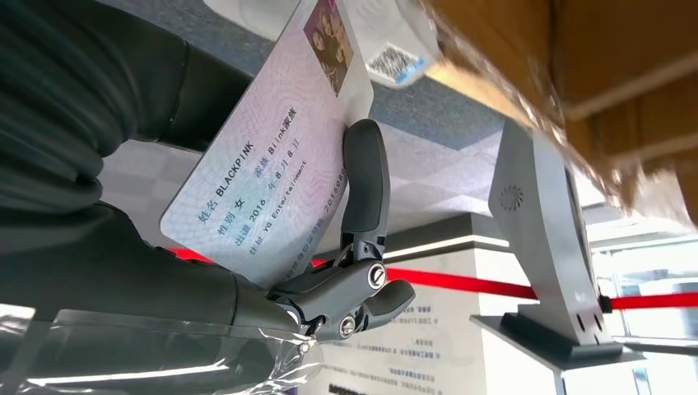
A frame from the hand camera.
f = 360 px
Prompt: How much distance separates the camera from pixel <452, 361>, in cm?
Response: Roughly 315.6 centimeters.

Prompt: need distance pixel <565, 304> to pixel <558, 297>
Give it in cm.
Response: Roughly 2.8 centimeters.

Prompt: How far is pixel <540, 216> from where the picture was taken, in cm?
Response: Roughly 115.8 centimeters.

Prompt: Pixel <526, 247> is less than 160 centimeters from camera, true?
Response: Yes.

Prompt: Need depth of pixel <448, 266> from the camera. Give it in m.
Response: Roughly 3.405 meters.

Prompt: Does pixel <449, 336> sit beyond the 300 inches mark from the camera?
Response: No.

